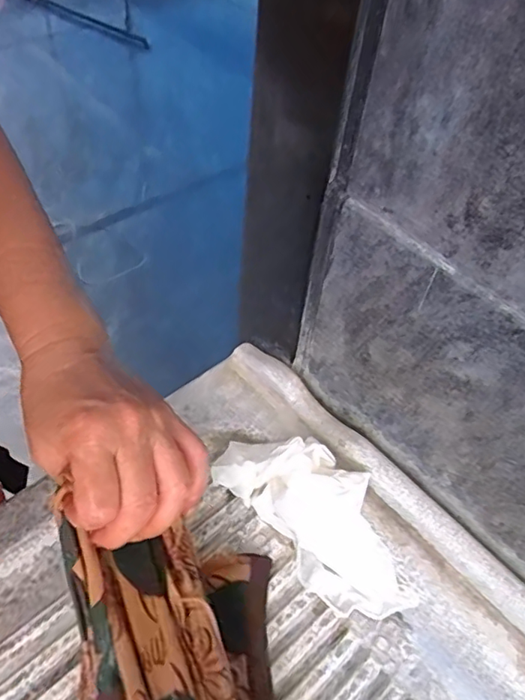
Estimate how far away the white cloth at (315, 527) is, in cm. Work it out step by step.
Edges: (236, 441), (388, 616)
Physical size: about 15.7 cm
Size in the image = sqrt((388 - 236)^2 + (616 - 441)^2) = 232 px
Focal length: about 550 px
Depth = focal length * physical size / size in the image = 550 * 15.7 / 232 = 37.2 cm
